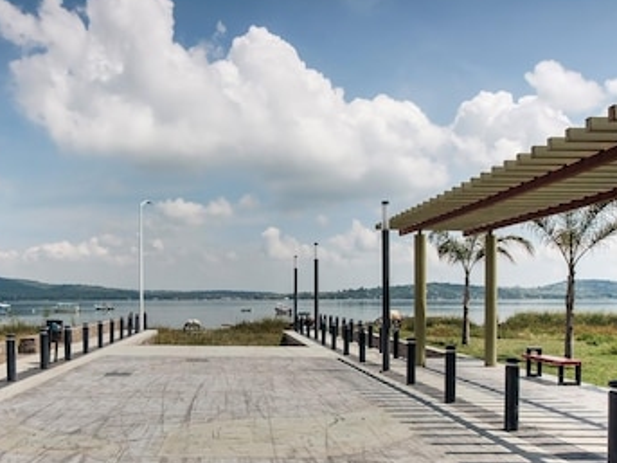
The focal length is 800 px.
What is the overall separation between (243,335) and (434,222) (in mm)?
20772

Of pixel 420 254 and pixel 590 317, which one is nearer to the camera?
pixel 420 254

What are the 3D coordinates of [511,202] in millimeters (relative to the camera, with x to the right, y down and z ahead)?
(3945, -562, 16211)

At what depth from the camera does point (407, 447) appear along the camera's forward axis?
9852mm

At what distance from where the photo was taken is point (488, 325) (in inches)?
830

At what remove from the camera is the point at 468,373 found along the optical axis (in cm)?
1908

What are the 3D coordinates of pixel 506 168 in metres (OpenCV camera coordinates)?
(3.02, -0.97, 12.73)

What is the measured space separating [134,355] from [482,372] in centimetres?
1013

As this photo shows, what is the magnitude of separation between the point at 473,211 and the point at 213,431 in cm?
847

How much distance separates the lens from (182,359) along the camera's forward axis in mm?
22615

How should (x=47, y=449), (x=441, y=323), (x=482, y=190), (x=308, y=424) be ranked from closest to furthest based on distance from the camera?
(x=47, y=449) → (x=308, y=424) → (x=482, y=190) → (x=441, y=323)

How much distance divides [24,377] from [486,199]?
10384 millimetres

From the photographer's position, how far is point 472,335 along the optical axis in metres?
38.5

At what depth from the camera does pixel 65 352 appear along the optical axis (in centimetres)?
2179

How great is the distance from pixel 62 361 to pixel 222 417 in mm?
10466

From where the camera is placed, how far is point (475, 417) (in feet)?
40.5

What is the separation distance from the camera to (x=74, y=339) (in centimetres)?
2825

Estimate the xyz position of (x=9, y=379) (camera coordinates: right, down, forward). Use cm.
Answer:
(-608, 301, 1580)

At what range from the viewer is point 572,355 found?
25.1 metres

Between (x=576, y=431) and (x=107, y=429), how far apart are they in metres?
6.35

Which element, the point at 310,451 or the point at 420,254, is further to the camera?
the point at 420,254

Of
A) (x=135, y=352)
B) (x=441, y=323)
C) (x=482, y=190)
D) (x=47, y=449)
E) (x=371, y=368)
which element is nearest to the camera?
(x=47, y=449)

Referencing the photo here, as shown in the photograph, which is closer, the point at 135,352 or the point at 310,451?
the point at 310,451
